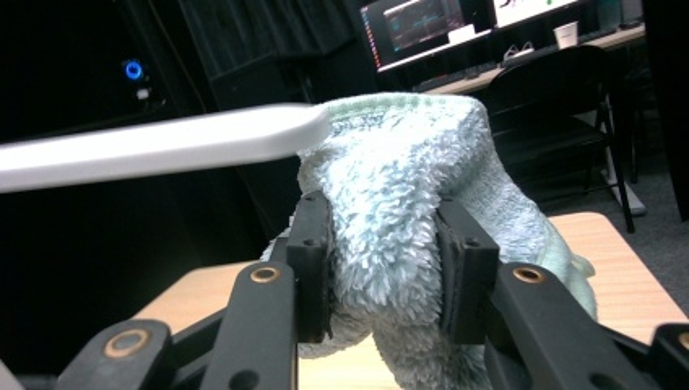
> Which lies at a shorter distance from the camera: the cloth at x=398, y=187 or the surface at x=21, y=31?
1) the surface at x=21, y=31
2) the cloth at x=398, y=187
2)
> Which is nearer to the camera, would you say: the surface at x=59, y=119 or the surface at x=17, y=264?
1) the surface at x=17, y=264
2) the surface at x=59, y=119
1)
> Say whether the surface at x=410, y=181 is located less than 5.4cm from the camera that shot this.
1) Yes
2) No
2)
> Which would the camera see as farther away: the surface at x=213, y=95 or the surface at x=400, y=101?
1) the surface at x=400, y=101
2) the surface at x=213, y=95
2)
> Checking: how far is the surface at x=446, y=285 from my camera right now?
1) 4.8cm
2) 8.1cm
3) 13.6cm
2)
> how far away is the cloth at x=398, y=187 from the surface at x=59, y=119
1) 234.3cm
2) 151.9cm
2)
> How long would a straight line from the surface at x=400, y=101 to the surface at x=213, y=95 be?
1) 122.8cm
2) 174.0cm
3) 246.5cm
2)
